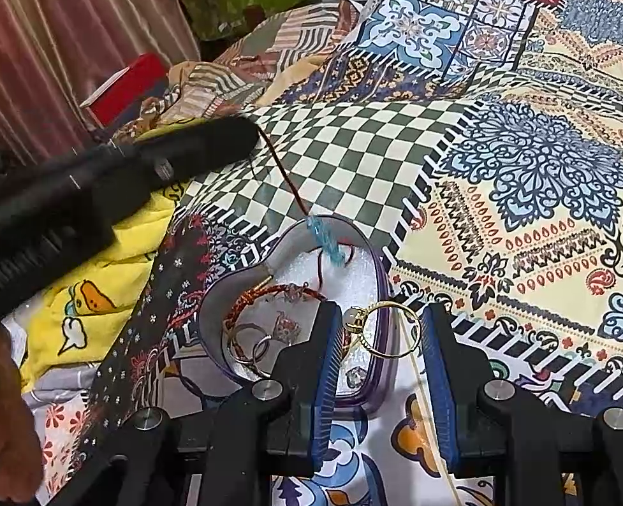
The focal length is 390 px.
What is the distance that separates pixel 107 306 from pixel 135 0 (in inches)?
63.48

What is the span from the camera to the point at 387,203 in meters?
0.231

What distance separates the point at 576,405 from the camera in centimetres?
13.5

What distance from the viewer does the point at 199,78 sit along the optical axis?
0.873 m

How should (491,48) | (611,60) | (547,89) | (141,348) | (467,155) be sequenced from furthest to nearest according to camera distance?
(491,48) → (611,60) → (547,89) → (141,348) → (467,155)

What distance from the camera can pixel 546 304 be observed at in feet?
0.512

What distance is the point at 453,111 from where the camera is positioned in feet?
0.813

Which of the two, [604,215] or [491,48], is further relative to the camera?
[491,48]

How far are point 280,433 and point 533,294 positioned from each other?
5.53 inches

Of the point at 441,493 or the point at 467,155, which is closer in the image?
the point at 441,493

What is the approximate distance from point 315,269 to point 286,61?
0.813 meters

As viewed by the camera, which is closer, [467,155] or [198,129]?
[198,129]

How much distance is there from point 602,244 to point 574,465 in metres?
0.145

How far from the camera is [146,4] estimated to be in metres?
1.407

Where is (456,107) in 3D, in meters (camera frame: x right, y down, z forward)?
(0.100, -0.102, 0.249)

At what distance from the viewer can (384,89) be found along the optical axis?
42.9 centimetres

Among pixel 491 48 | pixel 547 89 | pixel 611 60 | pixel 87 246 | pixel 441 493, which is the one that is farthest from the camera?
pixel 491 48

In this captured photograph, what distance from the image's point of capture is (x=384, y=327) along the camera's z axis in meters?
0.173

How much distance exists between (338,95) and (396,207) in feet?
0.832

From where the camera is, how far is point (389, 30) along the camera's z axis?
43.2cm

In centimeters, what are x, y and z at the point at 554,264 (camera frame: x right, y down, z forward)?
(11.6, 0.7, 16.3)

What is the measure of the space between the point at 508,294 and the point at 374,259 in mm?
67

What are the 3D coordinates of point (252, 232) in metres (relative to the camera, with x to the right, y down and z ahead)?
(-0.041, -0.014, 0.267)
